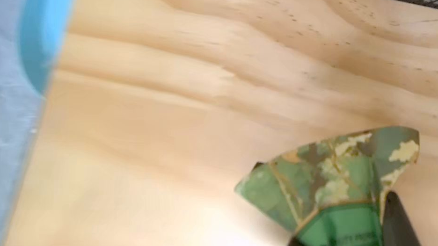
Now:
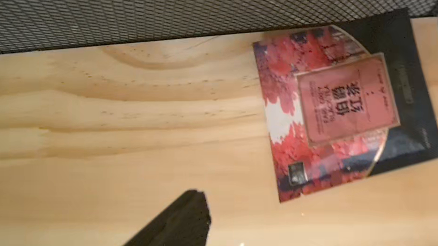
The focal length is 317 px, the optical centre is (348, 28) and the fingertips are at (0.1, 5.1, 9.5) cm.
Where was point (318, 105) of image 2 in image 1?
out of view
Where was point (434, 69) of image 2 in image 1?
out of view
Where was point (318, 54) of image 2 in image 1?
out of view
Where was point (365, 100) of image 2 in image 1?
out of view
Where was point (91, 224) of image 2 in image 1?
[265, 218]
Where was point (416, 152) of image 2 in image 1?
out of view
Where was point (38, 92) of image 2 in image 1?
[227, 21]
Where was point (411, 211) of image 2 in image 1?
out of view
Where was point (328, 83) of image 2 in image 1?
out of view
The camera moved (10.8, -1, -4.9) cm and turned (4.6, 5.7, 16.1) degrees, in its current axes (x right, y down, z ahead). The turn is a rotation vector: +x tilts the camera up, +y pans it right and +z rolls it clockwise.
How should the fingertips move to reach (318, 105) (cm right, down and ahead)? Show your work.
Same point in image 1: out of view, so can't triangulate
Estimated depth ≈ 17.6 cm
Right of the camera ≈ -1.6 cm
Down from the camera ≈ 4.0 cm
From the fingertips = (right, down, depth) - fingertips = (-1.6, 4.0, 17.6) - (0.1, 5.1, 9.5) = (-1.7, -1.1, 8.1) cm
Between the fingers? no
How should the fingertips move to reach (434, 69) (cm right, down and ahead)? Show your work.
Same point in image 1: out of view, so can't triangulate
Estimated depth ≈ 18.9 cm
Right of the camera = (x - centre x) · depth / focal length = (434 - 348) · 18.9 / 317 = 5.1 cm
Down from the camera = (y - centre y) · depth / focal length = (69 - 28) · 18.9 / 317 = 2.4 cm
From the fingertips = (right, down, depth) - fingertips = (5.1, 2.4, 18.9) - (0.1, 5.1, 9.5) = (5.0, -2.7, 9.4) cm
Between the fingers? no
